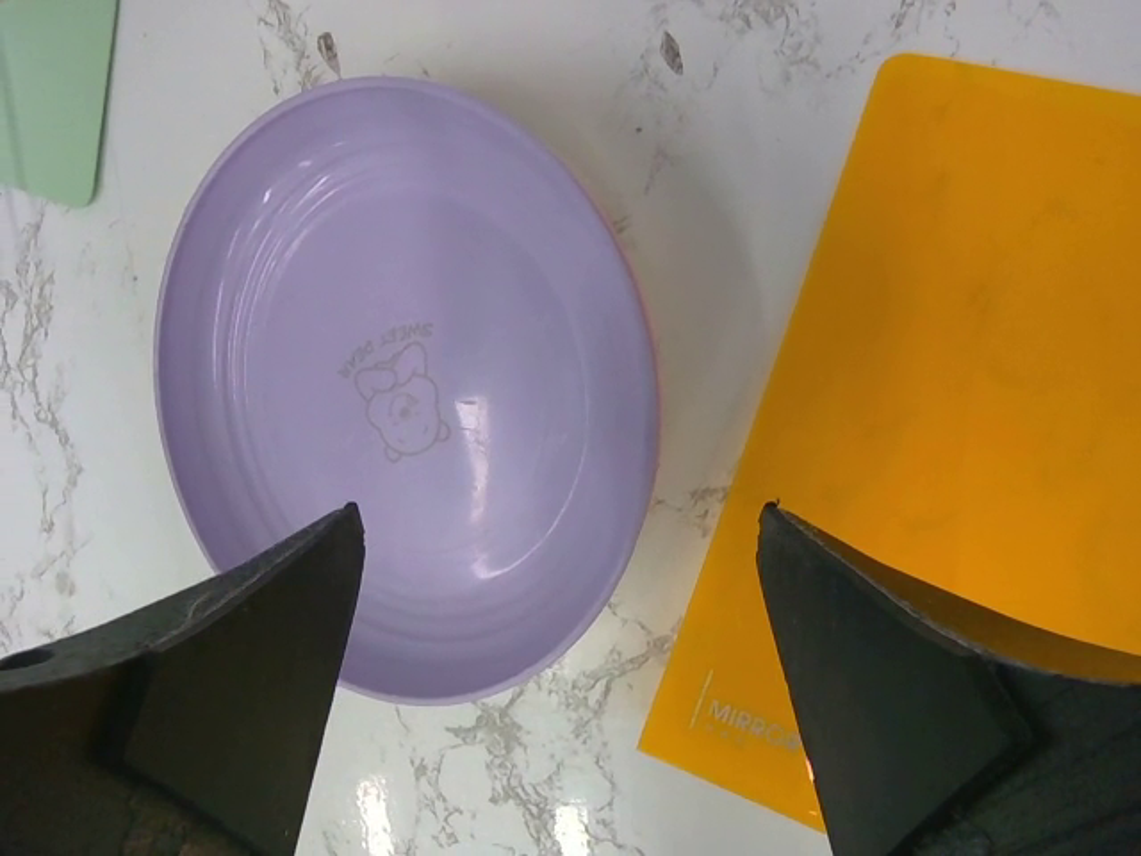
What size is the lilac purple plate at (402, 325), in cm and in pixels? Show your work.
Actual size ≈ 19.2 cm
Opposite edges: (407, 81), (407, 699)
Size in the image = 699 − 81 = 618 px
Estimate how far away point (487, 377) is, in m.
0.250
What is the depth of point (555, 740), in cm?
27.4
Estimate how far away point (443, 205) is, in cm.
23.8
